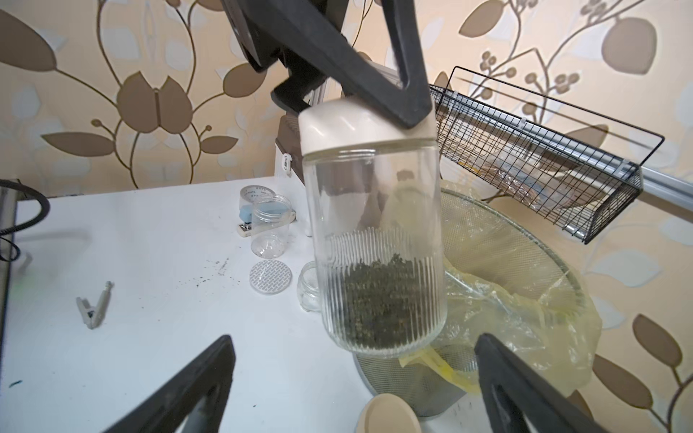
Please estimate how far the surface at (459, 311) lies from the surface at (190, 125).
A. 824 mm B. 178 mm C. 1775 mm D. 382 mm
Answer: A
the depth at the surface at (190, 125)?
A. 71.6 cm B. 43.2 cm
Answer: A
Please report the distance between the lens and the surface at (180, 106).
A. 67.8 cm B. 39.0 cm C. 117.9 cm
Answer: A
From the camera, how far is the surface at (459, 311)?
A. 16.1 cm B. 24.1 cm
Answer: B
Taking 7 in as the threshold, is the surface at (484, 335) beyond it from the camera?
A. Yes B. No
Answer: B
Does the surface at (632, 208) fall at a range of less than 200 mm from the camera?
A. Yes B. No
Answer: B
